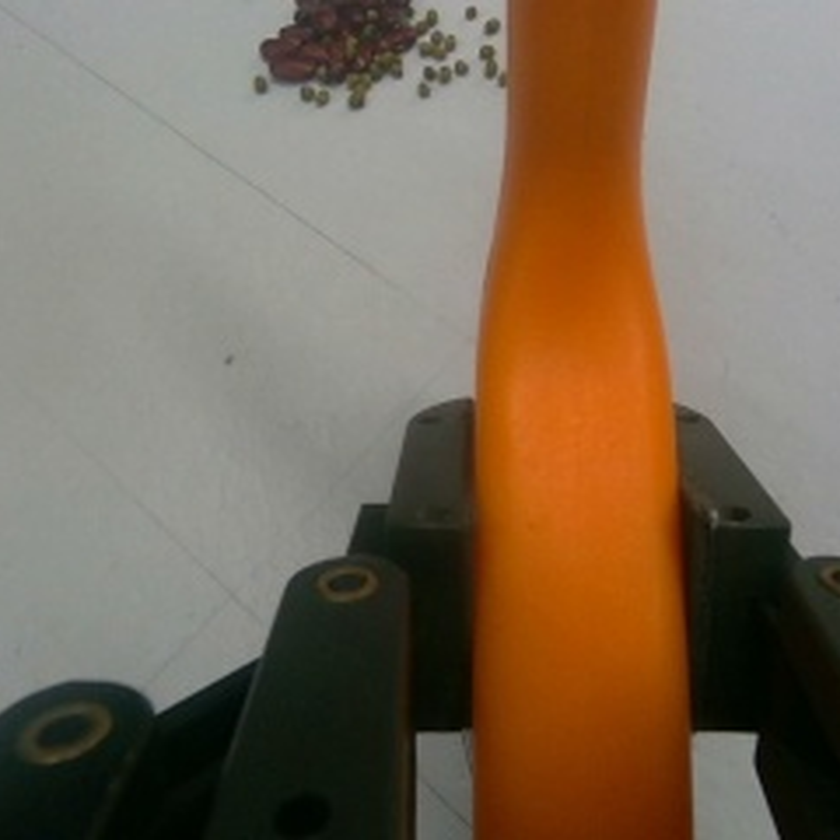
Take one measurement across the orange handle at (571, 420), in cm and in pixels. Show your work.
True size ≈ 2.2 cm
Endpoints: (476, 423), (669, 417)
Apparent size = √((669 - 476)² + (423 - 417)²) = 193 px
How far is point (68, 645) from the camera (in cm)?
19.0
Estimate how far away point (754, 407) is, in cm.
20.3
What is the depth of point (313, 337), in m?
0.22
